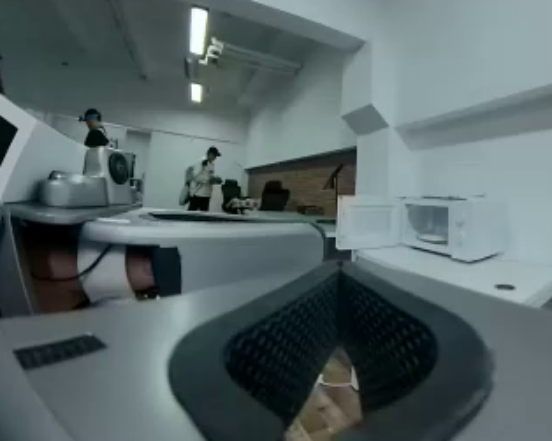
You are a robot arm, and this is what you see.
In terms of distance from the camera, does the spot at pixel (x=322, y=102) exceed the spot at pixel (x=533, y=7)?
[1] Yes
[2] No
[1]
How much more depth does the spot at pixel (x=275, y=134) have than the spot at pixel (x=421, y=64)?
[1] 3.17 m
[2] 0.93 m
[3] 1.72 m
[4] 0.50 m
[1]
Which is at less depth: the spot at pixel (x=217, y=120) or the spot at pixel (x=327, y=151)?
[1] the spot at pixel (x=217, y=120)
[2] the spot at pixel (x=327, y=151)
[2]
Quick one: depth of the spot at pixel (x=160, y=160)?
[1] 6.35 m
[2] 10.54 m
[1]
